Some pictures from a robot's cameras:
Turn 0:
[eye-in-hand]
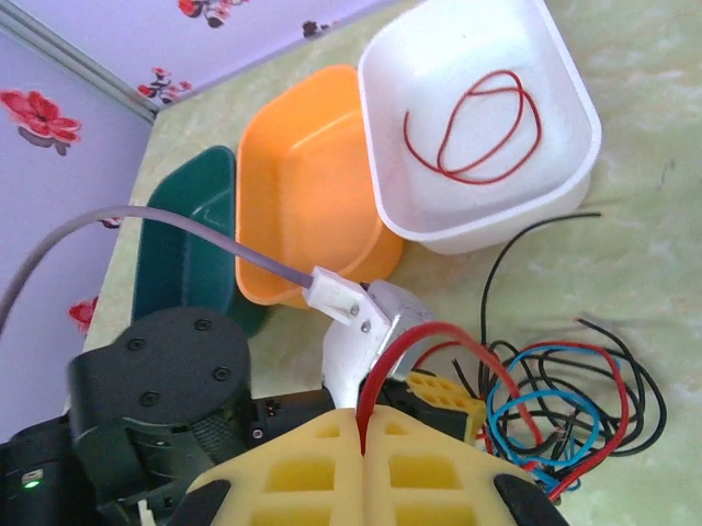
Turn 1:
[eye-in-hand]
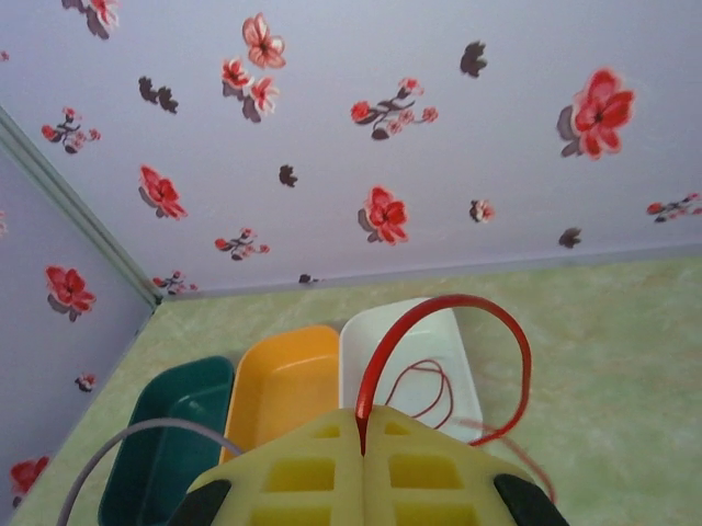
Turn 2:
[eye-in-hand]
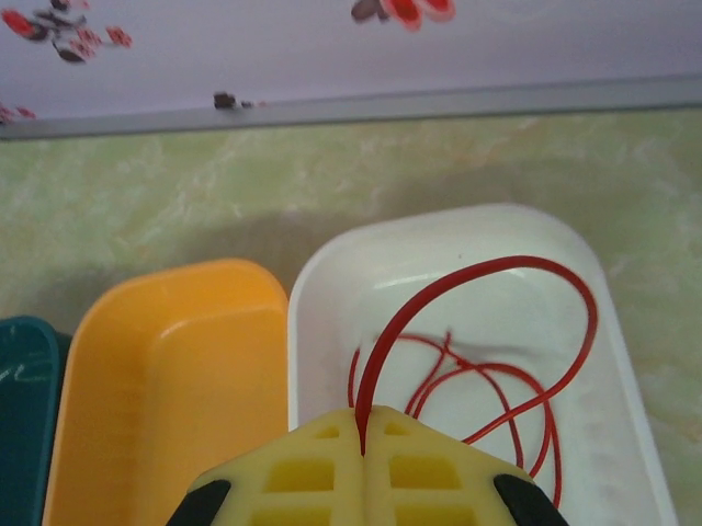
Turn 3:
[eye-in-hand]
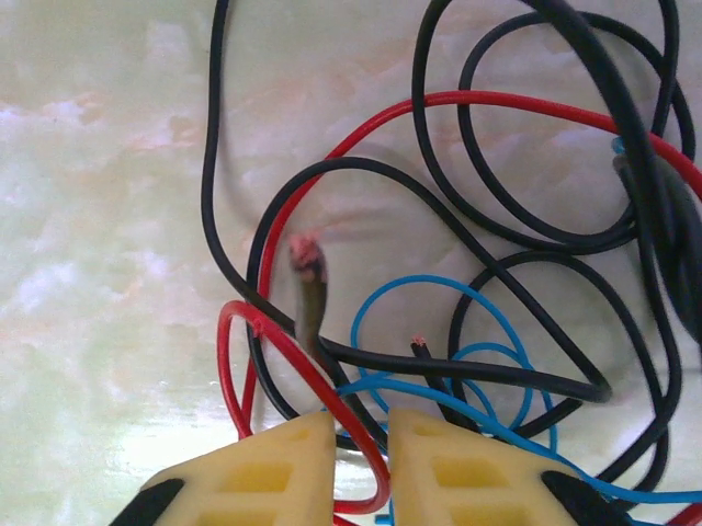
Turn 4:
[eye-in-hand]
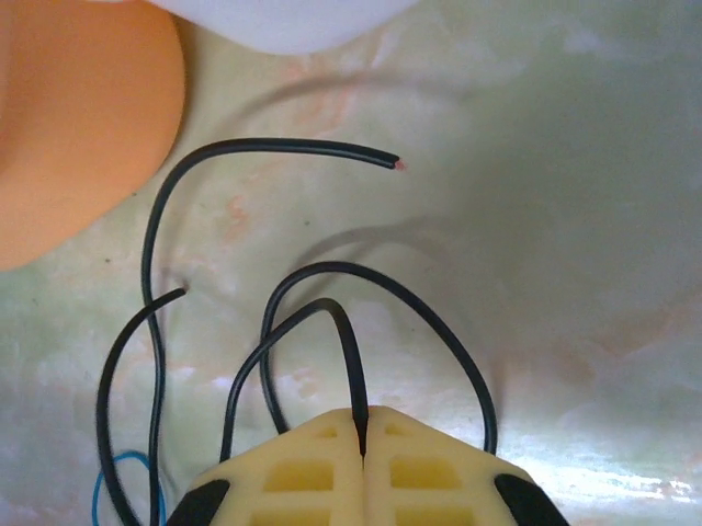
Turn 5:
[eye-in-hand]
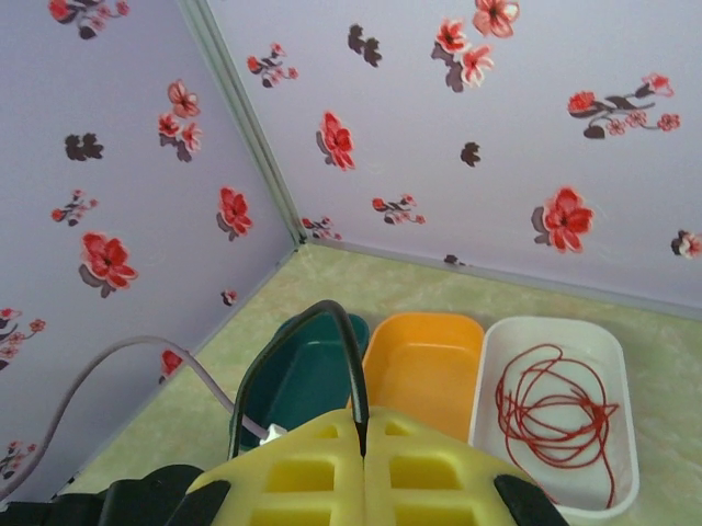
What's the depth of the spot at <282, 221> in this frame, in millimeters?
1034 mm
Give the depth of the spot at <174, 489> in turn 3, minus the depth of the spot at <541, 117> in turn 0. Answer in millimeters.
-300 mm
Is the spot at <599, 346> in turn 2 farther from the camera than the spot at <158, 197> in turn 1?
No
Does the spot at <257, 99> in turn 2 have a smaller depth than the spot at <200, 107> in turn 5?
Yes
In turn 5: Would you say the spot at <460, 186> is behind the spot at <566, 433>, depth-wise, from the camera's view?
Yes
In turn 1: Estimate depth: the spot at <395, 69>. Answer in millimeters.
559 mm
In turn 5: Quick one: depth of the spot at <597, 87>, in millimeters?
510 mm
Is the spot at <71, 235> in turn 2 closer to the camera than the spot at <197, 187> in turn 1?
Yes
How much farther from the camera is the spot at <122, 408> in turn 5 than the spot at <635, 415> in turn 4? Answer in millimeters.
699 mm
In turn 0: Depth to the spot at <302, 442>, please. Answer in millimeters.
75 mm
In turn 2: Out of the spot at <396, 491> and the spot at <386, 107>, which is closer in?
The spot at <396, 491>
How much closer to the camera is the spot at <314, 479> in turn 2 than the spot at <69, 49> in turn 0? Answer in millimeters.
639 mm
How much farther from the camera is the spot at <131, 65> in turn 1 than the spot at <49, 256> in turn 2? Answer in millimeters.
218 mm
